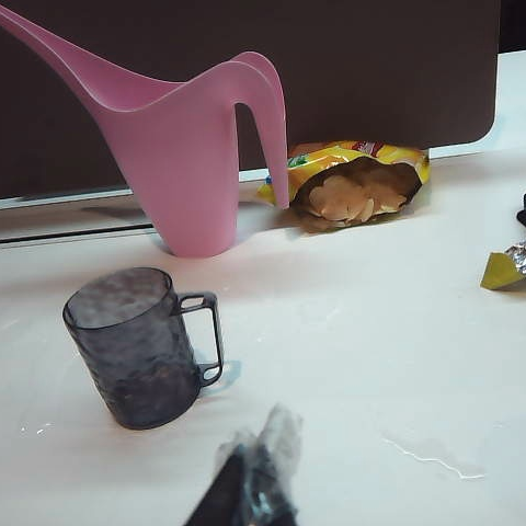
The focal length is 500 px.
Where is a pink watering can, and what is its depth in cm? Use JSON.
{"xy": [171, 136], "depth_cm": 50.3}
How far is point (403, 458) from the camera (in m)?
0.32
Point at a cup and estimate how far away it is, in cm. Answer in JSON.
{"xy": [110, 309], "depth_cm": 37.7}
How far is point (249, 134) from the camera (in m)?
0.75
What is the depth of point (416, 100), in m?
0.69
